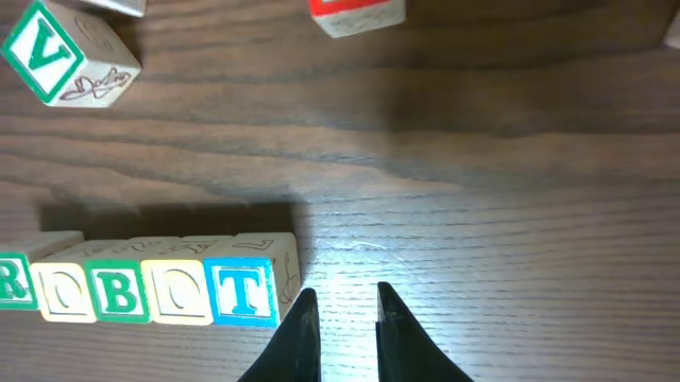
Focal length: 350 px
If you packed items into a bag while scanning the picture left to right, would the cube at [253, 270] go in after the wooden block at [71, 59]?
Answer:
Yes.
If the cube at [253, 270] slides left in the image, does the sideways gap between it and the wooden block at [71, 59] get smaller?
Answer:
Yes.
